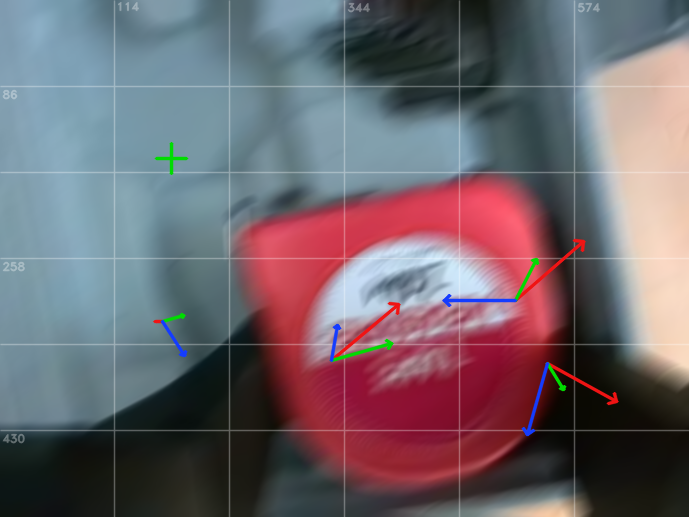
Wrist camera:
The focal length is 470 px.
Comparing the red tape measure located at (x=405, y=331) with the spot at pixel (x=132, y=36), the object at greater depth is the spot at pixel (x=132, y=36).
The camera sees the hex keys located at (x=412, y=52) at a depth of 9 cm.
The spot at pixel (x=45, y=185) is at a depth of 10 cm.
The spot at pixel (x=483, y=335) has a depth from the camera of 8 cm.
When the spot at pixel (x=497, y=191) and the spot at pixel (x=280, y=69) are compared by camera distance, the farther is the spot at pixel (x=280, y=69).
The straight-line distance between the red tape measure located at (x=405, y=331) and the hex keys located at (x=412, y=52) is 6 cm.
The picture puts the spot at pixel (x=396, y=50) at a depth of 9 cm.
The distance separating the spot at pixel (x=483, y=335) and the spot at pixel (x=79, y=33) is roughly 11 cm.
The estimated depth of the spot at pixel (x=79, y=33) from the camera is 11 cm.
